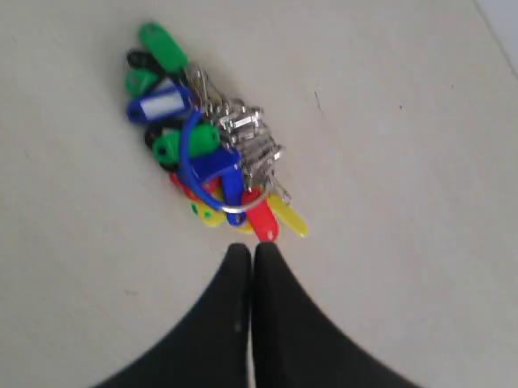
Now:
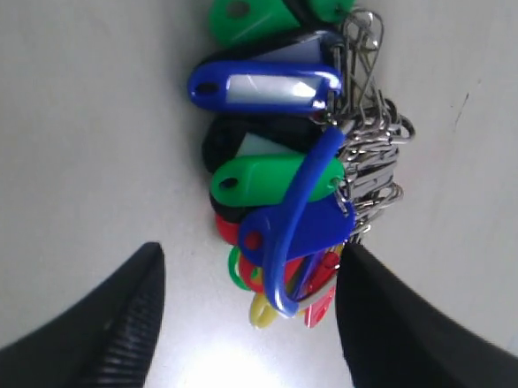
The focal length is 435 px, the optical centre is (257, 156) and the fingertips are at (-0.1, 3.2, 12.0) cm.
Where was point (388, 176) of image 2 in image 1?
[269, 140]
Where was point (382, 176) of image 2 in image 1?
[262, 139]
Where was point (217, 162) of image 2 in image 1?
[153, 144]
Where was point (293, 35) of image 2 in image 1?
[159, 81]
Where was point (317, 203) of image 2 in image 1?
[214, 151]
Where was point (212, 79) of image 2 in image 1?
[135, 108]
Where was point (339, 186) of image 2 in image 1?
[224, 141]
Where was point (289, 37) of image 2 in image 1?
[157, 82]
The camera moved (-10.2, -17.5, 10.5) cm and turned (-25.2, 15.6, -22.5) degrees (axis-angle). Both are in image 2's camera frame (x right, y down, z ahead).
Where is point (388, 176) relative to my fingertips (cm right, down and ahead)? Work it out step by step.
Same point in image 1: (269, 140)
Lens distortion: small
Without the rotation = (269, 140) rotated by (25.2, -15.6, 22.5) degrees = (192, -86)
Disparity in y = -86 - 176 = -262 px
Pixels from centre = -86 - 156 = -242 px
Depth = (focal length · move down - pixels from centre · move ahead) / disparity = (435 · (-17.5) - (-242) · 10.5) / (-262) = (-7612.5 - (-2541)) / (-262) = -5071.5 / (-262) = 19.4 cm
Right of the camera = (x - centre x) · depth / focal length = (388 - 257) · 19.4 / 435 = 5.8 cm
Down from the camera = (y - centre y) · depth / focal length = (176 - 156) · 19.4 / 435 = 0.9 cm
From the fingertips = (right, down, depth) - fingertips = (5.8, 0.9, 19.4) - (-0.1, 3.2, 12.0) = (5.9, -2.3, 7.4) cm
If I closed now, would that point be between the fingertips? no
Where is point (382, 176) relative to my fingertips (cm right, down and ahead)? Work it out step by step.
Same point in image 1: (262, 139)
Lens distortion: small
Without the rotation = (262, 139) rotated by (25.2, -15.6, 22.5) degrees = (185, -92)
Disparity in y = -92 - 176 = -268 px
Pixels from centre = -92 - 156 = -248 px
Depth = (focal length · move down - pixels from centre · move ahead) / disparity = (435 · (-17.5) - (-248) · 10.5) / (-268) = (-7612.5 - (-2604)) / (-268) = -5008.5 / (-268) = 18.7 cm
Right of the camera = (x - centre x) · depth / focal length = (382 - 257) · 18.7 / 435 = 5.4 cm
Down from the camera = (y - centre y) · depth / focal length = (176 - 156) · 18.7 / 435 = 0.9 cm
From the fingertips = (right, down, depth) - fingertips = (5.4, 0.9, 18.7) - (-0.1, 3.2, 12.0) = (5.5, -2.3, 6.7) cm
If I closed now, would that point be between the fingertips? no
